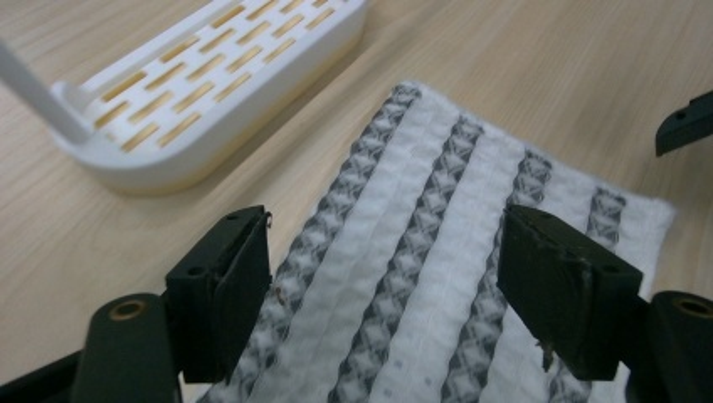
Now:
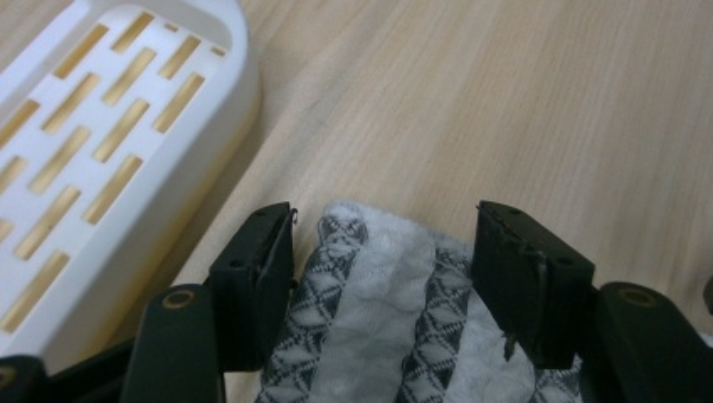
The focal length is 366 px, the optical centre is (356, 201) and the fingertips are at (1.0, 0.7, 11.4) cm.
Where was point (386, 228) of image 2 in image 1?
[434, 98]
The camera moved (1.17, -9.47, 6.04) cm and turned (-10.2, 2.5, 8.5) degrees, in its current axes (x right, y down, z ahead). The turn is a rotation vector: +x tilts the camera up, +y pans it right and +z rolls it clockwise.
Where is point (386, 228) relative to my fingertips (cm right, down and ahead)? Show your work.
In image 1: (434, 98)
Lens distortion: small
With the camera's turn undone = (434, 98) rotated by (10.2, -2.5, -8.5) degrees = (400, 14)
Shift in y = 14 - 228 = -214 px
Pixels from centre = 14 - 201 = -187 px
Depth = (focal length * move down - pixels from centre * move ahead) / shift = (366 * (-9.47) - (-187) * 6.04) / (-214) = (-3466.02 - (-1129.48)) / (-214) = -2336.54 / (-214) = 10.9 cm
Right of the camera = (x - centre x) * depth / focal length = (386 - 356) * 10.9 / 366 = 0.9 cm
Down from the camera = (y - centre y) * depth / focal length = (228 - 201) * 10.9 / 366 = 0.8 cm
Offset = (right, down, depth) - fingertips = (0.9, 0.8, 10.9) - (1.0, 0.7, 11.4) = (-0.1, 0.1, -0.5) cm
If I closed now, would that point be between the fingertips? yes
